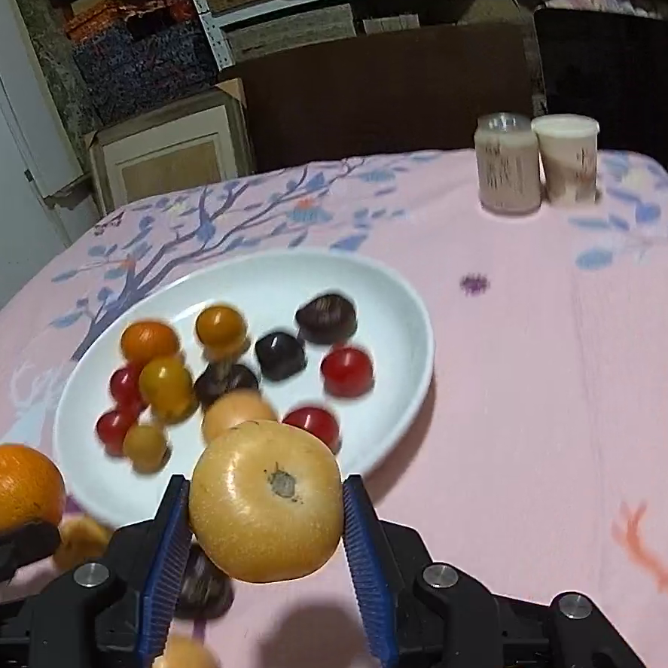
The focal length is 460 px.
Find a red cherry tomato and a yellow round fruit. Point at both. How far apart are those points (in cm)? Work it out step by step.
Red cherry tomato: at (346, 369), depth ≈ 26.6 cm
Yellow round fruit: at (266, 511), depth ≈ 10.3 cm
Offset across the image ≈ 5.6 cm
Depth offset = 26.6 − 10.3 = 16.3 cm
Distance = √(offset across the image² + depth offset²) = √(5.6² + 16.3²) = 17.2 cm
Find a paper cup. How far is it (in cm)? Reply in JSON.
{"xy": [568, 141], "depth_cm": 32.6}
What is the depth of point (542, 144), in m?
0.347
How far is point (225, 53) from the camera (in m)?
1.193
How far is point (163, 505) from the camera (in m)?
0.104
